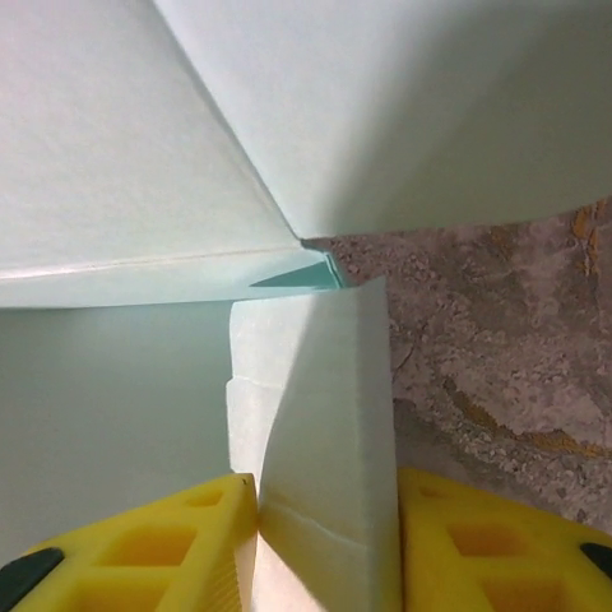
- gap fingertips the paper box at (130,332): 7.2 centimeters.
